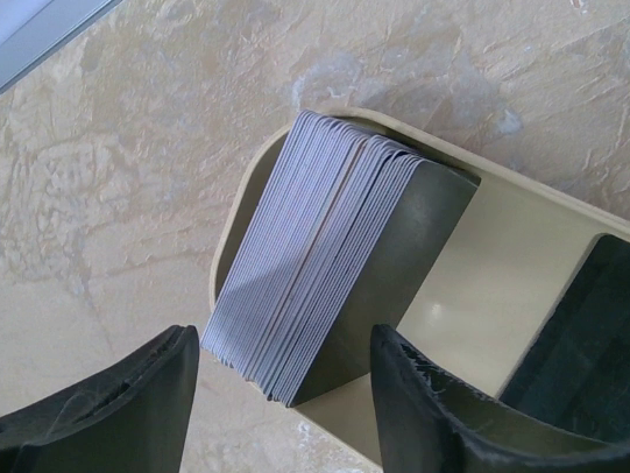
Projected onto the approach axis, the distance from the fingertips to the tan oval tray seen at x=525, y=234 comes to 1.5 inches.
Relative to the gripper, the tan oval tray seen at x=525, y=234 is on the right.
